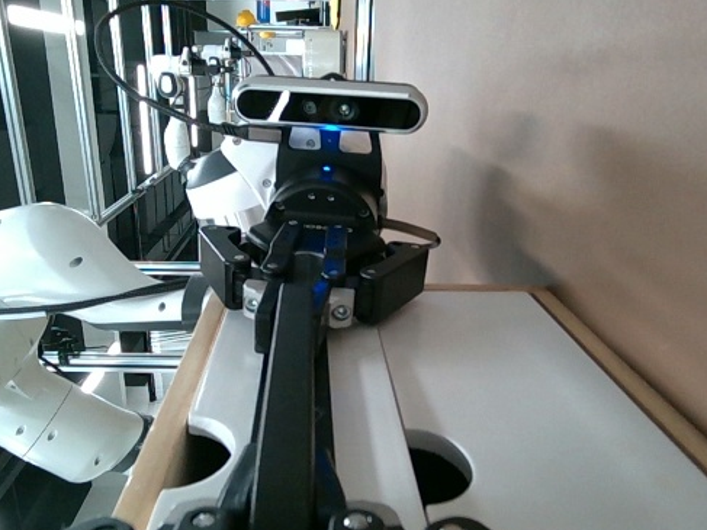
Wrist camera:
Q: i need the depth for the spot at pixel x=578, y=57
[inches]
A: 12.6
Q: Okay, the spot at pixel x=691, y=485 versus the spot at pixel x=520, y=192: which one's closer to the camera?
A: spot at pixel x=691, y=485
Q: How far is the spot at pixel x=235, y=330 from me, looking through this camera? [inches]
A: 10.3
Q: Depth estimate for the spot at pixel x=482, y=527, please. [inches]
A: 4.6
Q: How far into the scene is the spot at pixel x=680, y=286, counting from the camera? [inches]
A: 9.1
